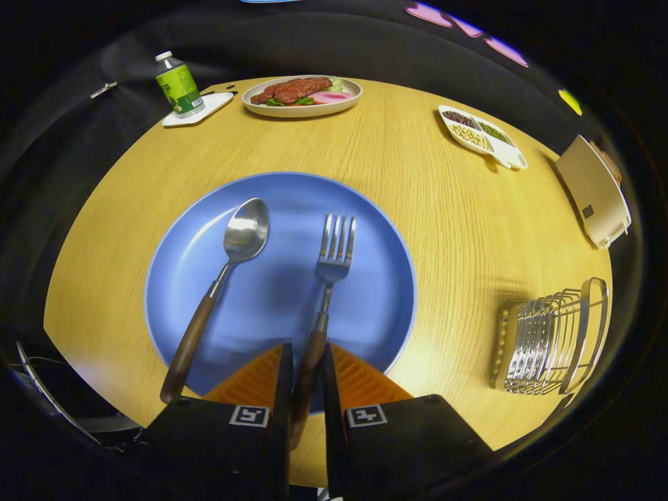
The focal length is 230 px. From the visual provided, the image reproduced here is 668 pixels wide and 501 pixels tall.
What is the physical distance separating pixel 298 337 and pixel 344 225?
0.105 m

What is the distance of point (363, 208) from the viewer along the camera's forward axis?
0.585 ft

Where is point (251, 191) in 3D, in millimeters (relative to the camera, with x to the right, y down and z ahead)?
(-72, -61, 187)

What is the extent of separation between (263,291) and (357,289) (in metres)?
0.069

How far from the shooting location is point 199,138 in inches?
10.52

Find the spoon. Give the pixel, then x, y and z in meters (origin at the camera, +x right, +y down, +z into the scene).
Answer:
(218, 278), at (-0.085, 0.024, 0.152)

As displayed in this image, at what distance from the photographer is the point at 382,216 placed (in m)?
0.168

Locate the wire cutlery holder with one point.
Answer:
[552, 341]

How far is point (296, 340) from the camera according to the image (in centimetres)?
14.4

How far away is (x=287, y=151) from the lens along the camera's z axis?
24.3 cm

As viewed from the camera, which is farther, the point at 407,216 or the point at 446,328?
the point at 407,216

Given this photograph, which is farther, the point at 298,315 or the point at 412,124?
the point at 412,124

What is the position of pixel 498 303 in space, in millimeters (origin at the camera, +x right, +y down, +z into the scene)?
(153, 53, 164)

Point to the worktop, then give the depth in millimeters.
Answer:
[431,174], 231 millimeters

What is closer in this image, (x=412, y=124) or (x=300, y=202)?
(x=300, y=202)

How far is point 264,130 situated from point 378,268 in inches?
10.45

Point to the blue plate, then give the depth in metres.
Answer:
(375, 229), 0.175 metres

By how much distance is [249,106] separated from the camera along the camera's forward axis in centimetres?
27.2

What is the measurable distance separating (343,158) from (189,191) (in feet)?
0.589

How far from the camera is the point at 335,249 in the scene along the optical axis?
174 mm

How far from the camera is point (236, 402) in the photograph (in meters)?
0.070
